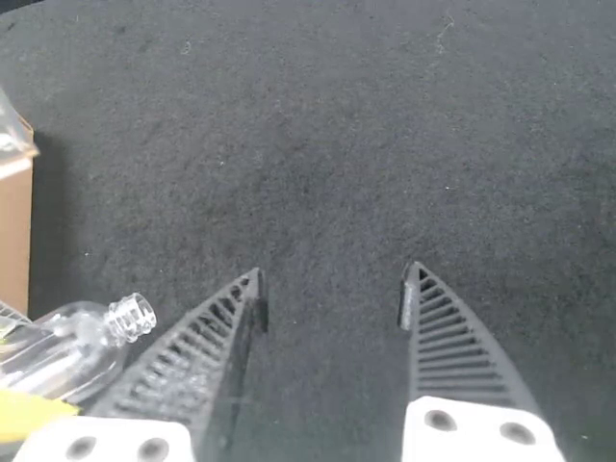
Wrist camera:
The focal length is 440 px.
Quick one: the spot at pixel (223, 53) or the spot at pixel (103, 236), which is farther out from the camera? the spot at pixel (223, 53)
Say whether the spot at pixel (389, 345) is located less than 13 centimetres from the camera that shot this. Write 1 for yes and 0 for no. 0
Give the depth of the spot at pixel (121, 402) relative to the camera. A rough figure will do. 9 centimetres
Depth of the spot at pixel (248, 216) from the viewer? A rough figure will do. 24 centimetres
